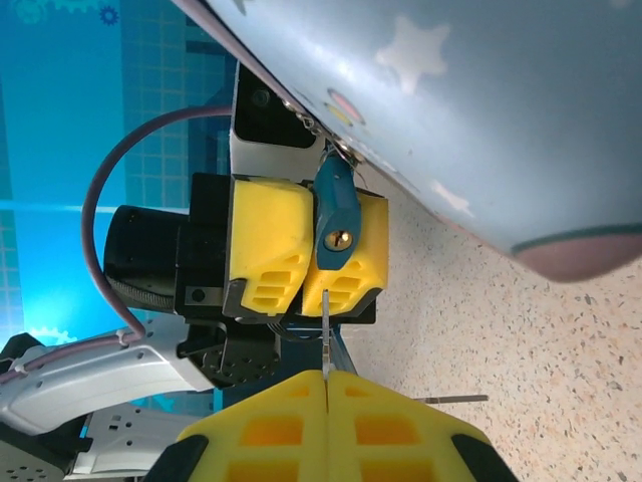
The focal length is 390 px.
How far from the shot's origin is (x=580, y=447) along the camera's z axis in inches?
7.26

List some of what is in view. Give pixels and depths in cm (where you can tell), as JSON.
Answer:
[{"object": "padlock", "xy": [336, 215], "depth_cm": 10.6}, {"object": "key", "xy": [326, 325]}]

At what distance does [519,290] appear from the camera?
233mm

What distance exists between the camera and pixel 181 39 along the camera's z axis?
2.210 feet

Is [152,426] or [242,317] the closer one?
[242,317]

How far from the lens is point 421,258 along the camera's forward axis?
379 mm

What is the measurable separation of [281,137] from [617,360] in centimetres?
18.1

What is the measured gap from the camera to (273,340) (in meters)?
0.283

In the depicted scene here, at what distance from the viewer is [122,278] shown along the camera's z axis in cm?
24.4

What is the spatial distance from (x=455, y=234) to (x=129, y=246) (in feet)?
0.781

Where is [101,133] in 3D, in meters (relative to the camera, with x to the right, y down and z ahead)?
(-0.388, -0.197, 0.685)

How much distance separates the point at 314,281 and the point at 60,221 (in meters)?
0.734

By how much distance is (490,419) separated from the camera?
0.842ft

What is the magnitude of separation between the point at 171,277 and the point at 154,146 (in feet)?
1.770

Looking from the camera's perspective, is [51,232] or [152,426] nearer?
[152,426]

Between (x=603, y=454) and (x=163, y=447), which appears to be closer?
(x=603, y=454)

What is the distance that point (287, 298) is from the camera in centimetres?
14.8

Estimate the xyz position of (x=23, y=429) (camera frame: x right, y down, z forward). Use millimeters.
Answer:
(-261, 161, 340)
